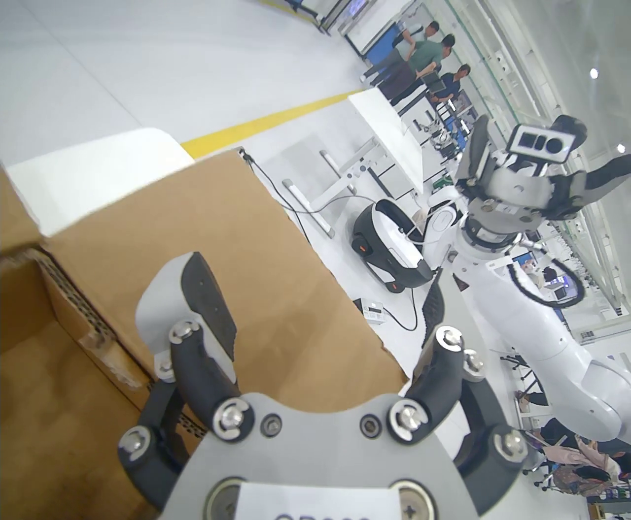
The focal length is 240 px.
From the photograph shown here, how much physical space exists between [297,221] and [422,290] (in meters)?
1.51

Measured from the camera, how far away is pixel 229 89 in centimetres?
158.5

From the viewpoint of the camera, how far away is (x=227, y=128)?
4.676 ft

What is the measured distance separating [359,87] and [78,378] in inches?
195.27

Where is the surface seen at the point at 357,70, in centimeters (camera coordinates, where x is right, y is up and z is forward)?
(69.3, 368.2, 440.2)

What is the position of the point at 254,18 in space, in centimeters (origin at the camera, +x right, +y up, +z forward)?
(-71.6, 259.8, 234.6)

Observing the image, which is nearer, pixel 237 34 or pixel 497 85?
pixel 237 34

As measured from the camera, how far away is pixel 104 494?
175 mm

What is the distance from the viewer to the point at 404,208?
2.73 meters

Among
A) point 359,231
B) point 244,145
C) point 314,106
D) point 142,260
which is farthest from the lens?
point 314,106

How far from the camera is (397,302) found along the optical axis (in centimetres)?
194.5

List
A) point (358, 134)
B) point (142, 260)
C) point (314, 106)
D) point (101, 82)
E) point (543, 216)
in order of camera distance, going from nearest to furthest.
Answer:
point (142, 260) → point (543, 216) → point (101, 82) → point (314, 106) → point (358, 134)

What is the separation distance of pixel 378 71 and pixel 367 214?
396.4 cm

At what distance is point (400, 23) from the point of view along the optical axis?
4.72 meters

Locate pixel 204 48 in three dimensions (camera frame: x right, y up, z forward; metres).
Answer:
(-0.828, 1.507, 1.563)

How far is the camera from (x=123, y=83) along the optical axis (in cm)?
102.0

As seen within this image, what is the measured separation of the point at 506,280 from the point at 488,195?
0.16 m

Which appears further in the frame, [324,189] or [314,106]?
[314,106]

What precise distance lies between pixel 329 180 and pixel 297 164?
33.4 cm

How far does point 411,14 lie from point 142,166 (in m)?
7.15

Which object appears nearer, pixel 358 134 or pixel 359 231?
pixel 359 231

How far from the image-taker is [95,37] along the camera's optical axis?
98.7 cm

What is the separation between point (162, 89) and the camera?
117.8 centimetres
